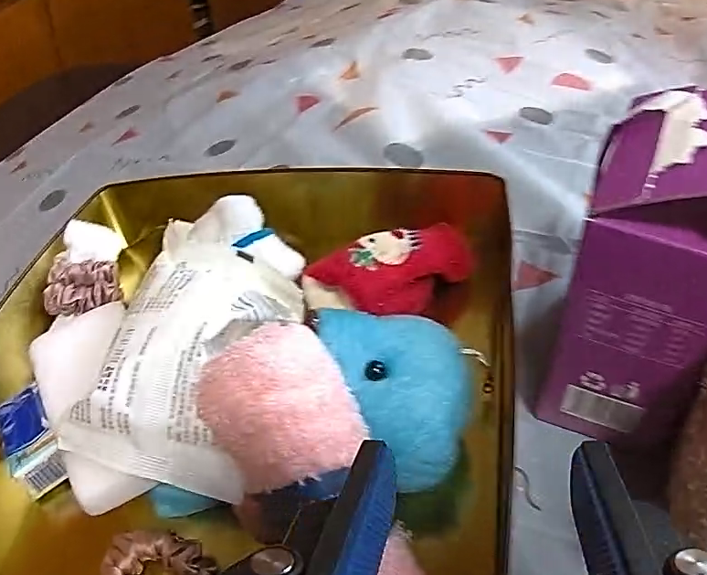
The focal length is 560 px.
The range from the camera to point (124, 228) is 0.387 m.
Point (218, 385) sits 0.182 m from the camera.
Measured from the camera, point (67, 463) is 0.208 m away.
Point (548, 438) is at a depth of 0.236 m.
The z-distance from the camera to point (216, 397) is 0.181 m.
